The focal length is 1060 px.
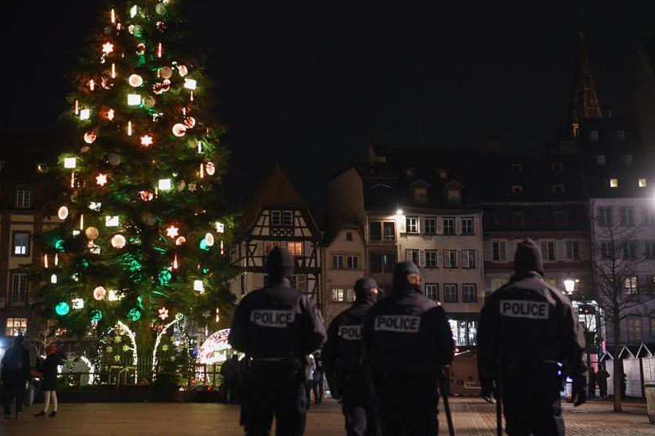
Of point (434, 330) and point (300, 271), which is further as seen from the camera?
point (300, 271)

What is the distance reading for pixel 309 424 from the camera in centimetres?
2191

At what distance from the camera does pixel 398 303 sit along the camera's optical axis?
1006 cm

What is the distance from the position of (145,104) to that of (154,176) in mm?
2409

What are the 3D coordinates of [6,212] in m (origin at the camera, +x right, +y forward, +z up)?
(-24.00, 79.04, 0.40)

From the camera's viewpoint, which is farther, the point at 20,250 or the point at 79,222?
the point at 20,250

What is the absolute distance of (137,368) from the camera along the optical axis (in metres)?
34.4

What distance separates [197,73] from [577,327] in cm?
2692

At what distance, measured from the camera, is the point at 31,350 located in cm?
7642

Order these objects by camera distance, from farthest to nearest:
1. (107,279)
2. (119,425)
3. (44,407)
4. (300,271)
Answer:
(300,271) > (107,279) > (44,407) > (119,425)

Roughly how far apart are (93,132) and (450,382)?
83.8ft

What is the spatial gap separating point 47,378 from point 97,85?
12011mm

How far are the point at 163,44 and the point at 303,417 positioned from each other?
1046 inches

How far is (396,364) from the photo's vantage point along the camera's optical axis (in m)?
9.83

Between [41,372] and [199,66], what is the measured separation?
13.3m

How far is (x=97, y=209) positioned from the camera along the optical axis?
33.2m

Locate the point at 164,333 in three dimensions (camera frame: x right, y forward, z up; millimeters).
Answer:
(-5421, 35122, -3837)

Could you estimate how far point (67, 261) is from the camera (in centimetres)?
3299

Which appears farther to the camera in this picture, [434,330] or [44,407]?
[44,407]

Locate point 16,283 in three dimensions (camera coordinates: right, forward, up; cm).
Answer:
(-2306, 7836, -484)

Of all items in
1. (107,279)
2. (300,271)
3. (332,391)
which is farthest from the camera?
(300,271)

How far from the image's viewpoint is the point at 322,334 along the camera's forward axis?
9.86 metres

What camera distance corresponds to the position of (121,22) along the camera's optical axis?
34649 millimetres
